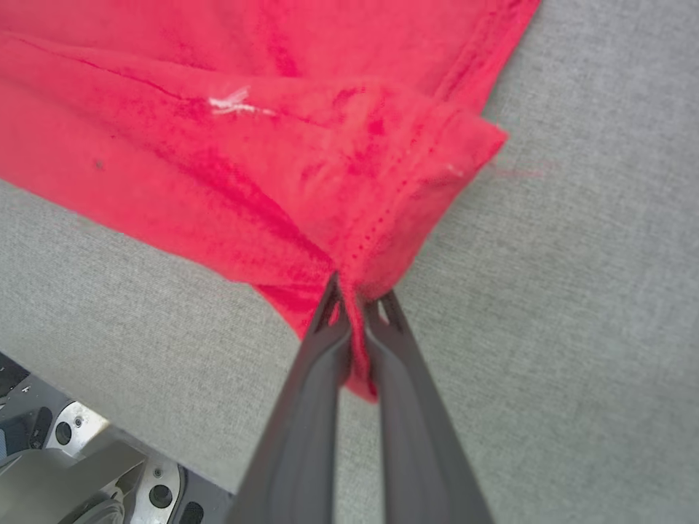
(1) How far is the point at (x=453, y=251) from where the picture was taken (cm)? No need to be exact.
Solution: ~14 cm
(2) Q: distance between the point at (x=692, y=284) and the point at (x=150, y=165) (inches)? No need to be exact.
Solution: ~9 in
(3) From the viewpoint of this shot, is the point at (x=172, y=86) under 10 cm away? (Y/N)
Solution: N
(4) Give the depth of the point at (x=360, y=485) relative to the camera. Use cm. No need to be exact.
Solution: ~16 cm
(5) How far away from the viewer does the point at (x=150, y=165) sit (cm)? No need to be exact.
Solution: ~16 cm
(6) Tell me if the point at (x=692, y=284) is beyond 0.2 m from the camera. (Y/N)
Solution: N
